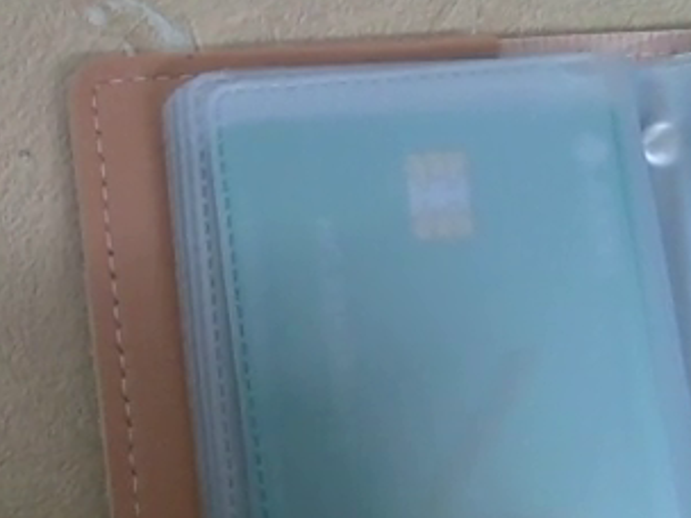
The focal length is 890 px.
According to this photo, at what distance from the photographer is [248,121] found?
0.366 feet

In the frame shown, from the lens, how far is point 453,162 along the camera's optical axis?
11.9cm

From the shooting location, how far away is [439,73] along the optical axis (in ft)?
0.395

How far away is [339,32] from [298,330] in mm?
42

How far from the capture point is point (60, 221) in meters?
0.108

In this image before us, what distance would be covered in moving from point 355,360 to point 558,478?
0.032 meters

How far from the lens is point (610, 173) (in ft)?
0.422

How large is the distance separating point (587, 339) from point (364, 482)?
0.036m

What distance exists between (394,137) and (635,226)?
38 millimetres

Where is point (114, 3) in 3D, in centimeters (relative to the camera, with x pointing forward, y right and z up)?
(11.3, -3.0, 3.4)

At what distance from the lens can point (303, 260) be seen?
112mm

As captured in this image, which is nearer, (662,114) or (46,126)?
(46,126)

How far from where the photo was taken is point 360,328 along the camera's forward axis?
11.4 centimetres

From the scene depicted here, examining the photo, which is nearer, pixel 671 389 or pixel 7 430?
pixel 7 430

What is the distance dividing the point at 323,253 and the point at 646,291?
0.048 m

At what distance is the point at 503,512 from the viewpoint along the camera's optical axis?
0.391ft

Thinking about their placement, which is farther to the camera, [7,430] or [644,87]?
[644,87]

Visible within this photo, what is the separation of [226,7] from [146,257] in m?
0.035

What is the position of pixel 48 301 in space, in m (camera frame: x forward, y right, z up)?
(0.107, -0.037, -0.005)

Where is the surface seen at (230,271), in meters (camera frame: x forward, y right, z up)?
(0.110, -0.014, -0.002)

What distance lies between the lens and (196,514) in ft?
0.363
